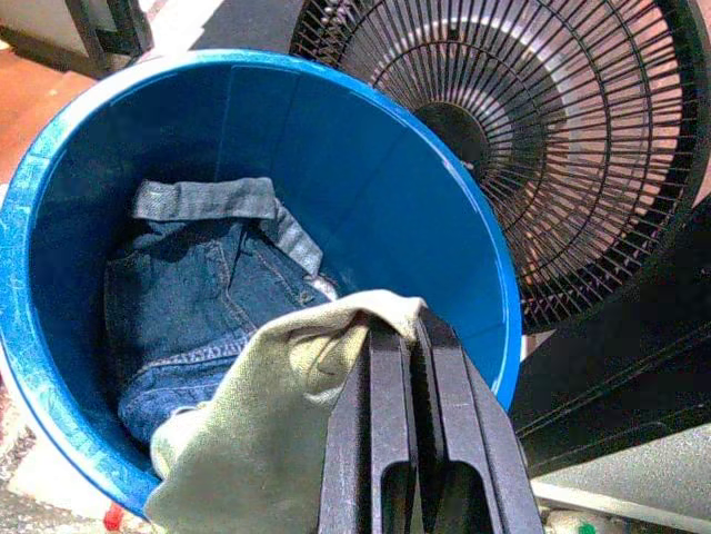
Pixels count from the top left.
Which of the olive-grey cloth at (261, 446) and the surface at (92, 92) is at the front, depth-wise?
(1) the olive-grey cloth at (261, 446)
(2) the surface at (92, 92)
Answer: 1
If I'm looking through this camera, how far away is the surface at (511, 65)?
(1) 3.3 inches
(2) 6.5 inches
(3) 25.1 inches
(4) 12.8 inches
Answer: 4
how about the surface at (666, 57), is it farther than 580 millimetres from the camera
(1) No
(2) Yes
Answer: 1
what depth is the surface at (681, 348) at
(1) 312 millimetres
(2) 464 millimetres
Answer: 1
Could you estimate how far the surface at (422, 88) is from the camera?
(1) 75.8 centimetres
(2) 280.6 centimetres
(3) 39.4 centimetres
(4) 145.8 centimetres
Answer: 3
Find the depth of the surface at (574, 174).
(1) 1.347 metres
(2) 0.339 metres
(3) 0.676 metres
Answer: 2
